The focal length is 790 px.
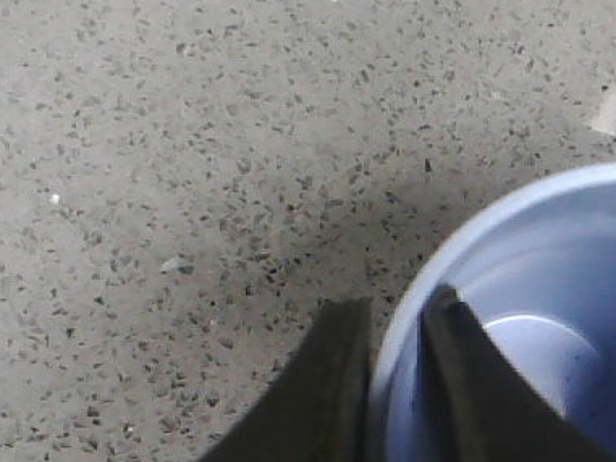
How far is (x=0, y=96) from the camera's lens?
0.227 m

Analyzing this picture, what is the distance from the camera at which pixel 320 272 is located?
0.212 metres

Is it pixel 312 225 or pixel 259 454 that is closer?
pixel 259 454

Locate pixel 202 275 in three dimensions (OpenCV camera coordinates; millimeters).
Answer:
(-27, 11, 214)

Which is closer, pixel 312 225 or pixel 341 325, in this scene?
pixel 341 325

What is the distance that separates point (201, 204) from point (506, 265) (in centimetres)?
9.4

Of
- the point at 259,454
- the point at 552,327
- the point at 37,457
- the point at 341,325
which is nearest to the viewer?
the point at 259,454

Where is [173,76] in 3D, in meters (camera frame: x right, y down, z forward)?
(-0.037, -0.043, 0.224)

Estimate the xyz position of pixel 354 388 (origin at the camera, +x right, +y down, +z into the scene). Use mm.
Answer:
(6, 20, 103)

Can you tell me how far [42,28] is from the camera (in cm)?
23.0

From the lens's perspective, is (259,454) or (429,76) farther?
(429,76)

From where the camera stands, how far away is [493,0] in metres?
0.221

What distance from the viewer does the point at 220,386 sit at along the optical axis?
209 millimetres

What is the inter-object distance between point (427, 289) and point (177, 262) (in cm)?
11.4

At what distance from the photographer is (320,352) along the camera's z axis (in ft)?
0.340

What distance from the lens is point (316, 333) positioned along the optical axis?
0.110 meters

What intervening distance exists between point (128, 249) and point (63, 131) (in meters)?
0.038

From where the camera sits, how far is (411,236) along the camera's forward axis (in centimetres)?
21.1

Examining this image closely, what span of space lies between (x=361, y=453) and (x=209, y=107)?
0.137 meters

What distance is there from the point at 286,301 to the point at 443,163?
5.6 cm

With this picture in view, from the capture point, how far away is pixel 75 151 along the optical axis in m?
0.223

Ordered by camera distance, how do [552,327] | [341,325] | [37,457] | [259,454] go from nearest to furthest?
[259,454] < [341,325] < [552,327] < [37,457]

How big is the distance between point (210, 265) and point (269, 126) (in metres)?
0.041
